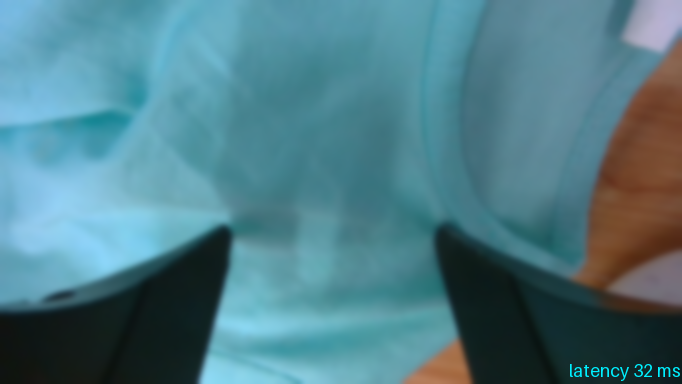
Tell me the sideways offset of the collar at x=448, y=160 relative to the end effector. right: 4.4 cm
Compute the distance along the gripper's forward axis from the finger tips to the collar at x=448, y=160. approximately 1.2 cm
